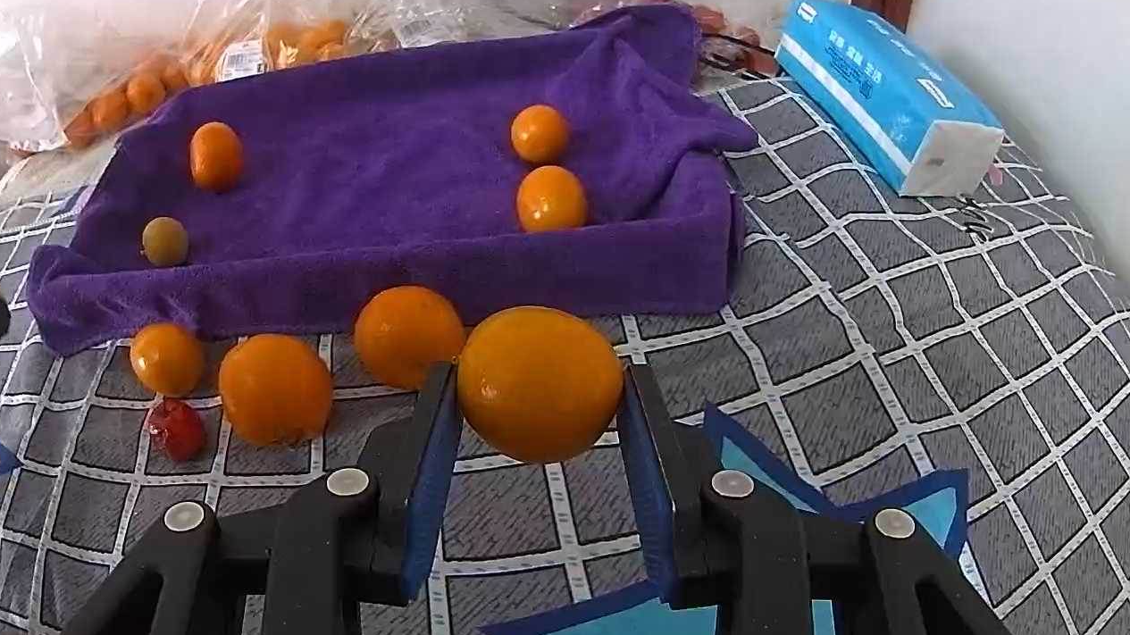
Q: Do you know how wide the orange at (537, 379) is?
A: 3.1 centimeters.
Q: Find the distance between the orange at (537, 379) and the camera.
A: 9.8 centimeters.
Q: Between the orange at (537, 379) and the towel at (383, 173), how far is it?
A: 22.3 centimeters.
